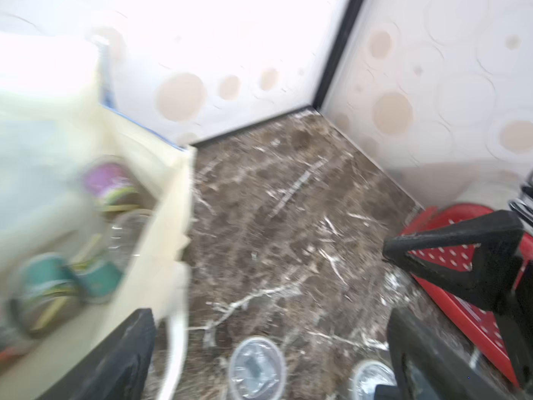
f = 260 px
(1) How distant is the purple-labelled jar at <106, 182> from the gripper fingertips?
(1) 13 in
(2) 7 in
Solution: (1) 13 in
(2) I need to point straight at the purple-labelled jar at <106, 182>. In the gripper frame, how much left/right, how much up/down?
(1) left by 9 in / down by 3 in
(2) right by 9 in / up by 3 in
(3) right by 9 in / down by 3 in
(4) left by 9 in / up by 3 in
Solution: (1) left by 9 in / down by 3 in
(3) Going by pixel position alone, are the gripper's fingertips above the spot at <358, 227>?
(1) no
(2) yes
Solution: (1) no
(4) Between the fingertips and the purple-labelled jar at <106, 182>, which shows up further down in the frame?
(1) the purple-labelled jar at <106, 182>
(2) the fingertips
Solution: (2) the fingertips
